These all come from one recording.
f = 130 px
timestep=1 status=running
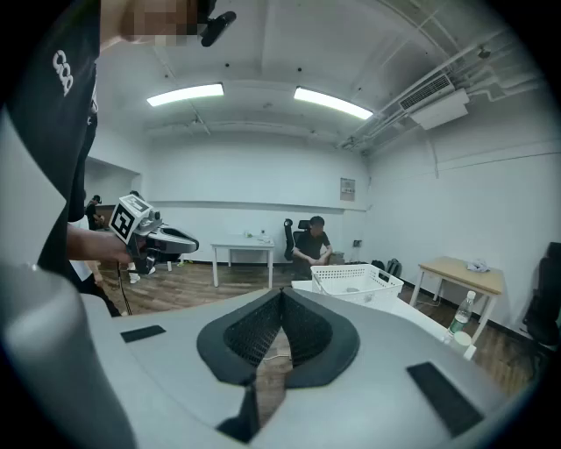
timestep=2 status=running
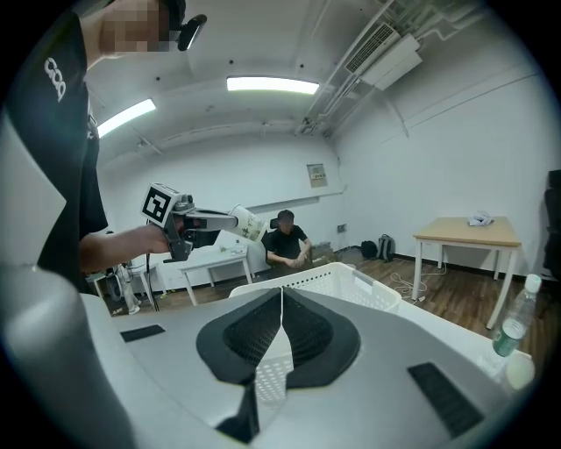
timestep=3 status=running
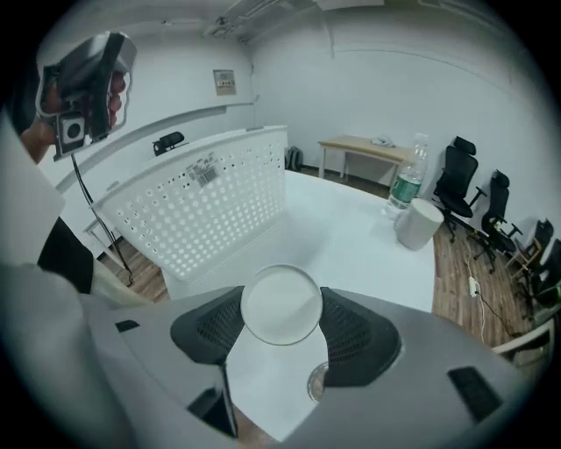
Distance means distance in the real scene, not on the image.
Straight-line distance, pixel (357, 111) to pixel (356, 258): 2.3m.
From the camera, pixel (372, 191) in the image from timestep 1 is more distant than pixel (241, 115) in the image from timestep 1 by 0.8m.
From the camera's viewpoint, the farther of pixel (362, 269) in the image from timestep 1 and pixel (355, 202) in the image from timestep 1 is pixel (355, 202) in the image from timestep 1.
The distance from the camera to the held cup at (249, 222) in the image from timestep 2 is 0.3m.
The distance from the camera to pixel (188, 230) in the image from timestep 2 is 0.2m.
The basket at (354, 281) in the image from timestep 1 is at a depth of 0.6m.
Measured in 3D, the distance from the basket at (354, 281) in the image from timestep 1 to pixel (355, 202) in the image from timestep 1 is 3.0m.
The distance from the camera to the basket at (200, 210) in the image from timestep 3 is 0.2m.
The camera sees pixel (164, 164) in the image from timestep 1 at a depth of 2.5m.
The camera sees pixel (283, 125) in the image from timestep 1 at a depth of 2.3m.
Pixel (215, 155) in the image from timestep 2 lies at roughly 2.4m from the camera.
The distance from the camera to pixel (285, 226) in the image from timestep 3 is 0.3m.
